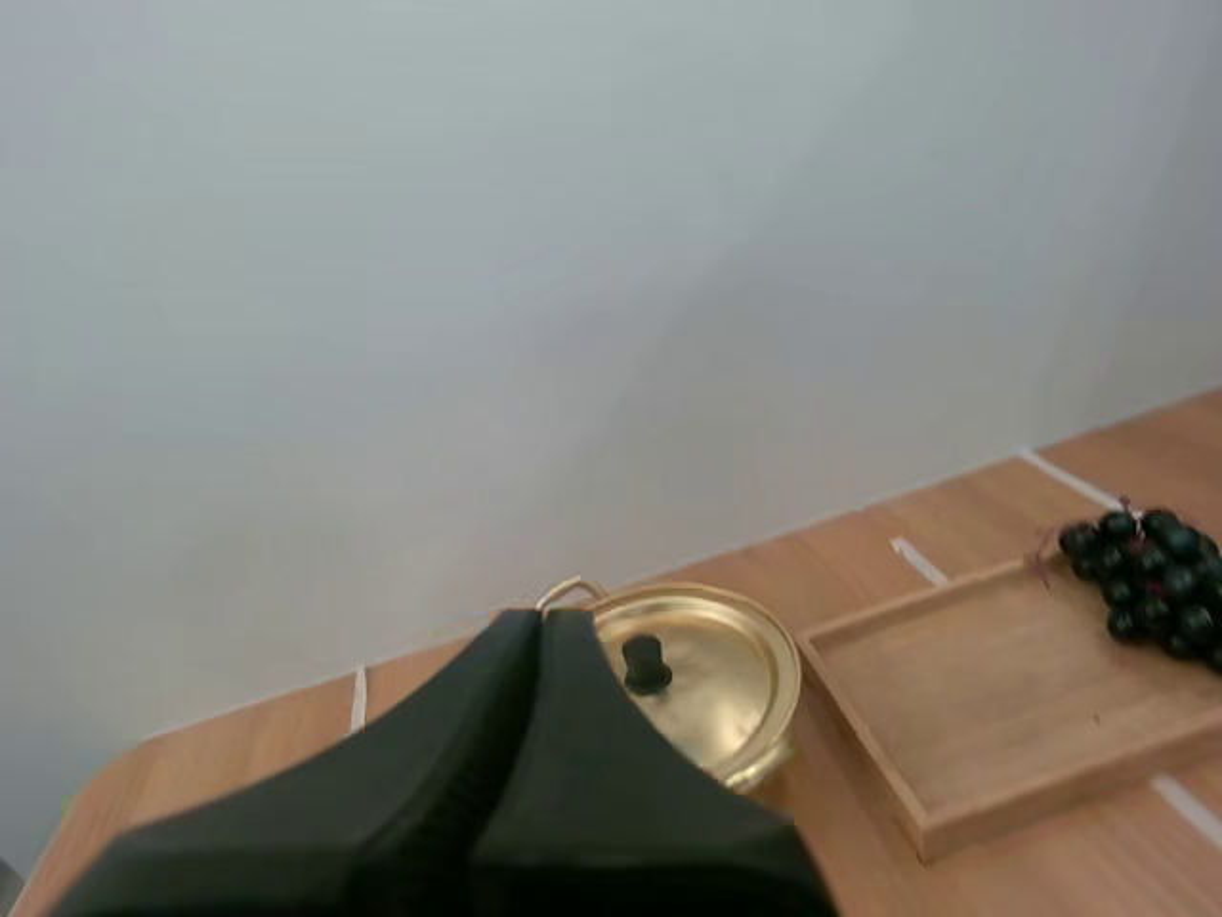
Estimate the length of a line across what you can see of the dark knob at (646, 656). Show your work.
Actual size ≈ 3.2 cm
Edges: (645, 634), (649, 693)
Apparent size = √((649 - 645)² + (693 - 634)²) = 59 px
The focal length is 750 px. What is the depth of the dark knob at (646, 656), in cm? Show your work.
Depth = focal length · actual size / apparent size = 750 · 3.2 / 59 = 40.7 cm
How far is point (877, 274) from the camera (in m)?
0.572
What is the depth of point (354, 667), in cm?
61.5
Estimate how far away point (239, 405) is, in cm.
50.5
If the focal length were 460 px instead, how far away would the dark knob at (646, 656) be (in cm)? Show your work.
Depth = focal length · actual size / apparent size = 460 · 3.2 / 59 = 24.9 cm
